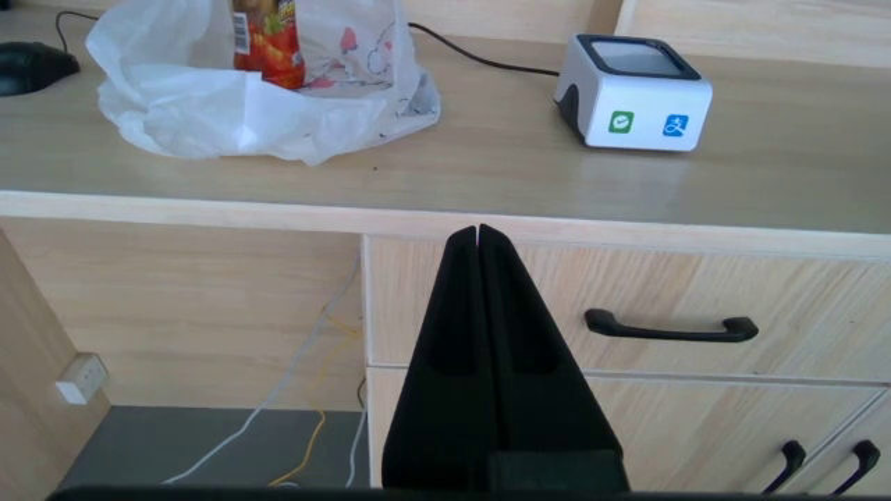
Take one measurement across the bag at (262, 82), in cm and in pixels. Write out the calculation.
Physical size ≈ 25.0 cm
Edges: (103, 82), (433, 82)
Size in the image = 433 - 103 = 330 px
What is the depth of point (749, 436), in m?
0.461
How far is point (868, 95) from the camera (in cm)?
51.3
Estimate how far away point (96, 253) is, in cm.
85.9
